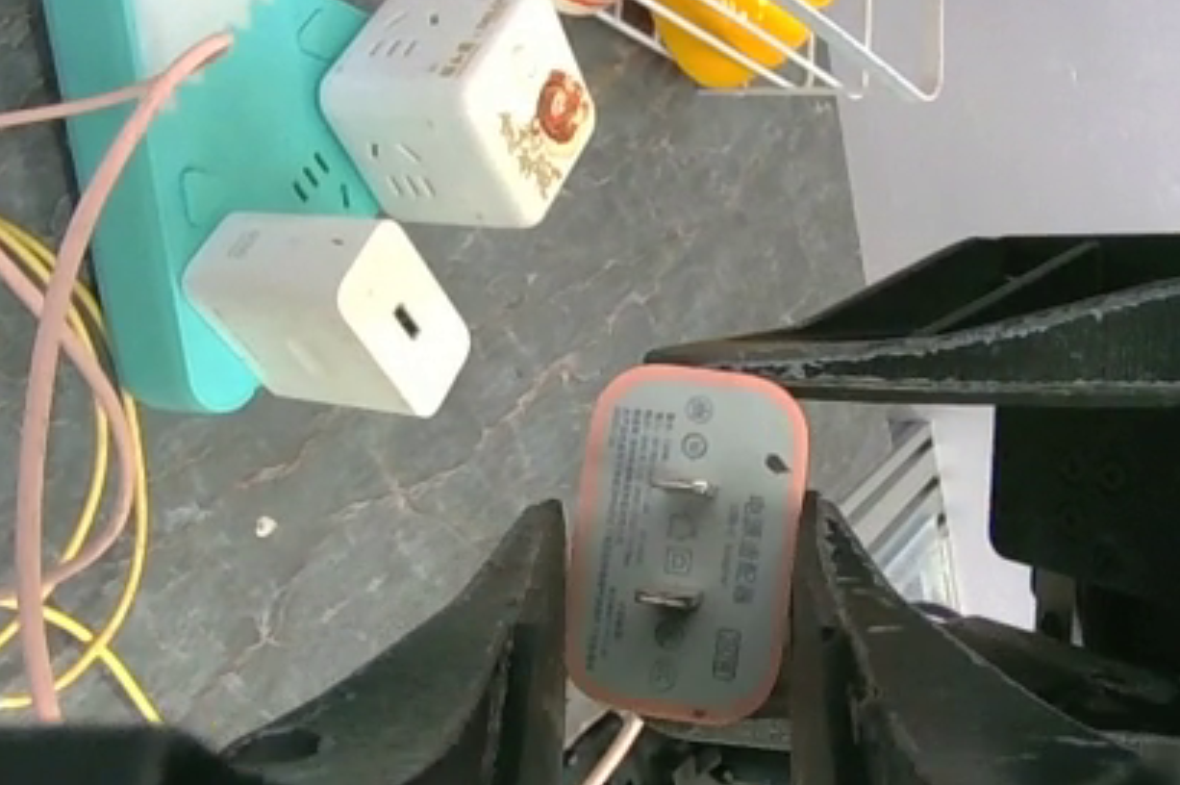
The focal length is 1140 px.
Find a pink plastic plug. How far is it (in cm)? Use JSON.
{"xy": [688, 584], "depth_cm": 13.7}
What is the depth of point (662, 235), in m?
0.552
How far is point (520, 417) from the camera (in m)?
0.466
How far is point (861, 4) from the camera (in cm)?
72.0
